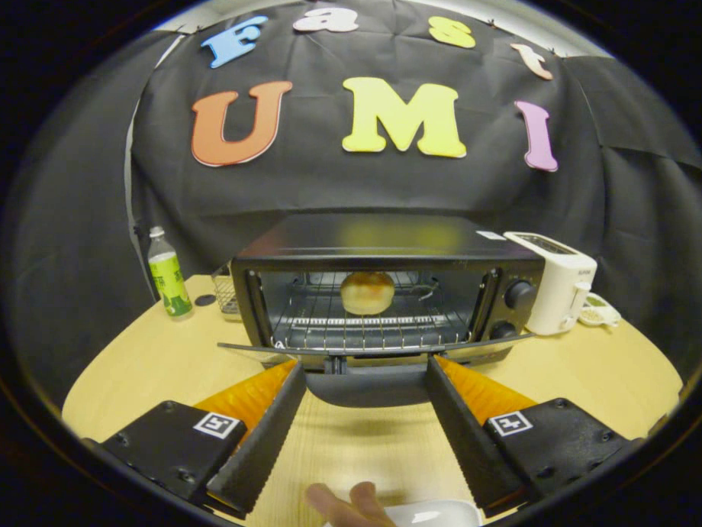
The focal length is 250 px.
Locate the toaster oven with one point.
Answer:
(378, 291)

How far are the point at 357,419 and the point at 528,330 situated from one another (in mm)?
349

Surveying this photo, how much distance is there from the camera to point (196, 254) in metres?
0.624

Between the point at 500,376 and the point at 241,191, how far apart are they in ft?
2.330

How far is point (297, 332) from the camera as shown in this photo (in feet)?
1.091

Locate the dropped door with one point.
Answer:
[371,347]

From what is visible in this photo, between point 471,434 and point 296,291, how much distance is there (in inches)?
14.83

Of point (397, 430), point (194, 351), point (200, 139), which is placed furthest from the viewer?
point (200, 139)

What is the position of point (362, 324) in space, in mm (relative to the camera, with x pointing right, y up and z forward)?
(17, -102, 351)

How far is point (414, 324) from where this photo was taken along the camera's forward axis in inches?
13.56

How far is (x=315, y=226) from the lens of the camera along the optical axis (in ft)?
1.065

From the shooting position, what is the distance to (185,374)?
0.261 meters

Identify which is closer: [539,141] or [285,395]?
[285,395]

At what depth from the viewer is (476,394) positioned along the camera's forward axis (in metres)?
0.087

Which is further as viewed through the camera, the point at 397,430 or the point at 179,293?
the point at 179,293

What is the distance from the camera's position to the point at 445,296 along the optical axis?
0.352 metres

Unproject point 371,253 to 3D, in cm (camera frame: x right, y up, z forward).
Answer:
(1.8, 1.0, 21.5)

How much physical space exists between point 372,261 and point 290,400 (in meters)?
0.143

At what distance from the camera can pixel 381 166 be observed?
1.906 feet
